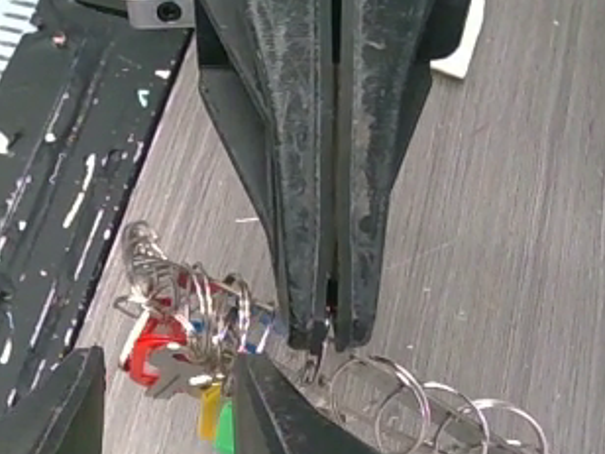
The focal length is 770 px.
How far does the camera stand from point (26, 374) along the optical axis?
0.395 m

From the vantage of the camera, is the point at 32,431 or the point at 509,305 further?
the point at 509,305

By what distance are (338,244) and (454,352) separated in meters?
0.306

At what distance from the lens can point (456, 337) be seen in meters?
0.430

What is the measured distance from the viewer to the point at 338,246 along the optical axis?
13.6cm

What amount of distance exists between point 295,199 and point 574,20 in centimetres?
44.8

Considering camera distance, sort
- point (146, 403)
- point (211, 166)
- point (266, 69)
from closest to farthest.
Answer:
point (266, 69) < point (146, 403) < point (211, 166)

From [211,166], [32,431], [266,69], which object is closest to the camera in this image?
[32,431]

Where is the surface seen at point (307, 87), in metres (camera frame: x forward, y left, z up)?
(0.130, 0.000, 0.023)

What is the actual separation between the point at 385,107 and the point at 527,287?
1.105 feet

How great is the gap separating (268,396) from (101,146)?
0.368m

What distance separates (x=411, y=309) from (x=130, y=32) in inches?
9.71

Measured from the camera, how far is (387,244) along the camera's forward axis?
0.448 m

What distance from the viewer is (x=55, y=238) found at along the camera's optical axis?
0.429 m

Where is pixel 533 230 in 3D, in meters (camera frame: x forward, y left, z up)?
(0.461, -0.128, -0.003)

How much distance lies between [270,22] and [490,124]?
0.379 m

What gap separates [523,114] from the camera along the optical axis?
0.494 m

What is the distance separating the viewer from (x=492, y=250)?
454 millimetres

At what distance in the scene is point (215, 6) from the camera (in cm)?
16.3

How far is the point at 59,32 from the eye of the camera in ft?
1.588

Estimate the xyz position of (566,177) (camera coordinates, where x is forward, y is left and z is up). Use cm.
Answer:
(47.8, -15.0, 2.7)

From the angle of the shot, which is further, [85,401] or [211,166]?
[211,166]

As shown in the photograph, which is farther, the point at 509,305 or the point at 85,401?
the point at 509,305
